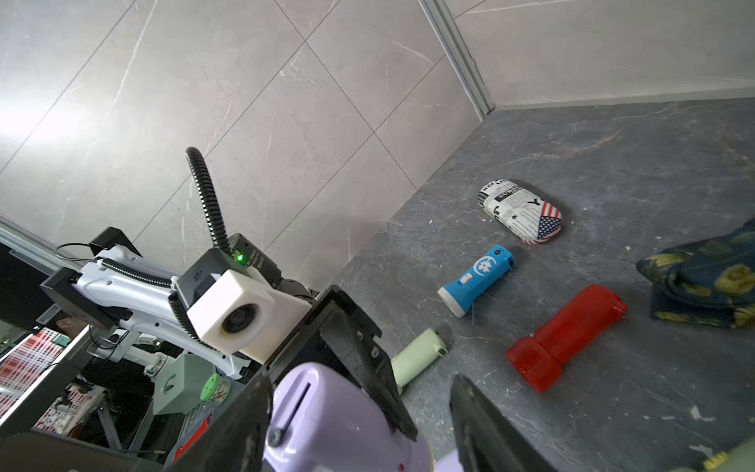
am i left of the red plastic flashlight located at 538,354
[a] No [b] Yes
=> b
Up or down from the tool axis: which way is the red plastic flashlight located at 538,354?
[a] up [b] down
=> b
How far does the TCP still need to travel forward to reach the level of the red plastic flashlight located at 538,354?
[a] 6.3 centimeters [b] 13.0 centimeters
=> b
